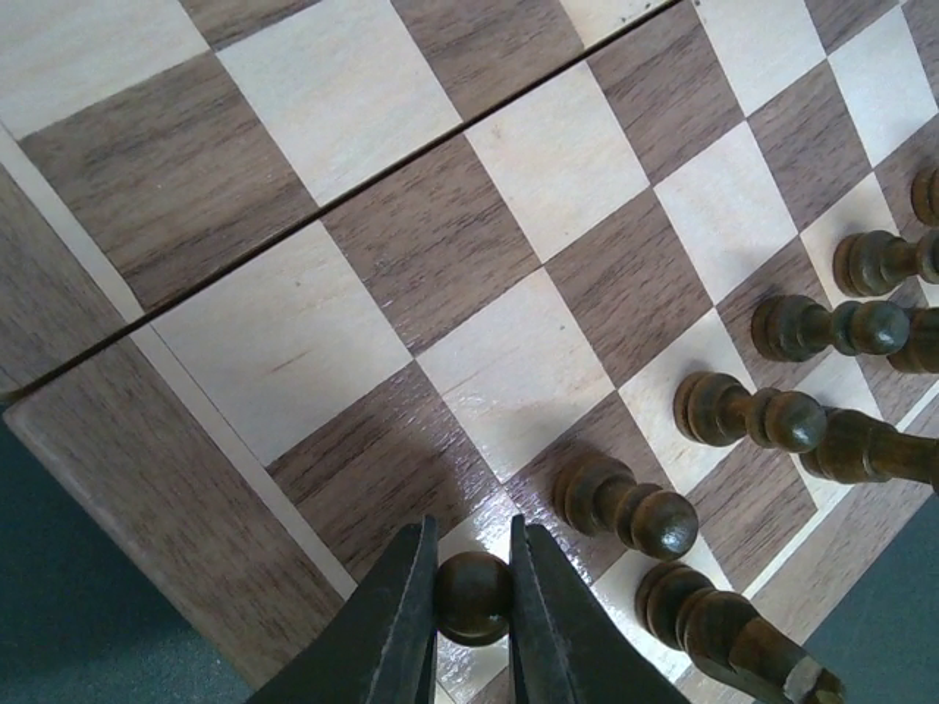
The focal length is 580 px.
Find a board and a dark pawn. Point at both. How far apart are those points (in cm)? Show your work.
Board: at (366, 123), depth ≈ 9.7 cm
Dark pawn: at (474, 600), depth ≈ 9.0 cm
Offset in the image plane ≈ 8.0 cm
Depth offset = 9.7 - 9.0 = 0.7 cm
Straight-line distance = √(offset in the image plane² + depth offset²) = √(8.0² + 0.7²) = 8.0 cm
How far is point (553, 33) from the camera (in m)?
0.109
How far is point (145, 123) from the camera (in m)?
0.086
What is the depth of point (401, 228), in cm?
10.0
